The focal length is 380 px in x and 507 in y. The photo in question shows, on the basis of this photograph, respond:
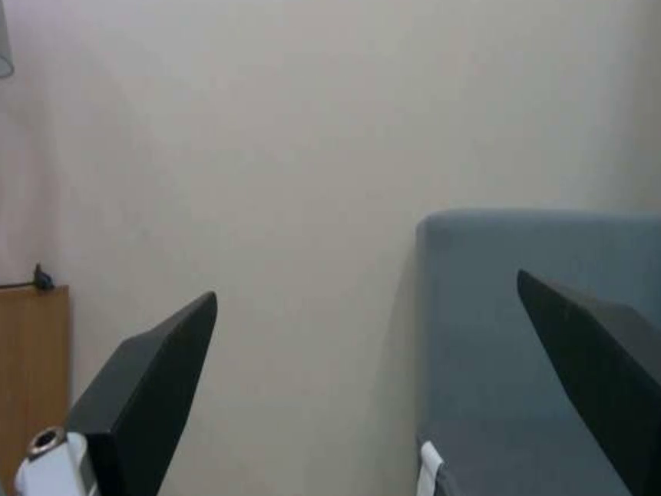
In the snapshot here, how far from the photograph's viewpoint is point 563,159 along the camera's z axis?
34.45 inches

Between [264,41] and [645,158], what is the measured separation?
92.4 centimetres

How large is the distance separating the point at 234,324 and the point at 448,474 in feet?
1.926

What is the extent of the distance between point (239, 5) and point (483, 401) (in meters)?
0.848

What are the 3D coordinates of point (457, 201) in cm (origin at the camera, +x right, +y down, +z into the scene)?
(29.8, -8.2, 88.3)

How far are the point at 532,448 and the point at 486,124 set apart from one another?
575 mm

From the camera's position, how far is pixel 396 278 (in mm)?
887

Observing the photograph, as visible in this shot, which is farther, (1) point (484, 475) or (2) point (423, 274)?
(2) point (423, 274)

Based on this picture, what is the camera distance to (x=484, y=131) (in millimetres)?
883

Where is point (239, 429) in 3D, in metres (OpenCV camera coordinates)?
(-0.213, 0.321, 0.893)

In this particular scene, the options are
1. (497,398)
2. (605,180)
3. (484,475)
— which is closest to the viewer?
(484,475)

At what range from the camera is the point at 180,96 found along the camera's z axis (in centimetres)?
91.3

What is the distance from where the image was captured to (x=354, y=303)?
88.9 cm

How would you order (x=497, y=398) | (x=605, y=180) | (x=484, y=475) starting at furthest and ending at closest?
(x=605, y=180)
(x=497, y=398)
(x=484, y=475)

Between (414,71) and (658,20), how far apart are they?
582mm

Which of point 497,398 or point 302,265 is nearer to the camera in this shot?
point 497,398

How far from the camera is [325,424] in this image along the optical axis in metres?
0.888

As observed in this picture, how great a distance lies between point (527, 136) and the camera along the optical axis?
879 millimetres

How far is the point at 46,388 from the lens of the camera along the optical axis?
826mm

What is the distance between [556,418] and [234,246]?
70.5 cm

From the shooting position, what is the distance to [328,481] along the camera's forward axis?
886 millimetres

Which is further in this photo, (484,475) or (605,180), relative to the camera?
(605,180)

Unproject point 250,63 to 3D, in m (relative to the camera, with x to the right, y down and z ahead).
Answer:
(-0.191, -0.331, 0.908)
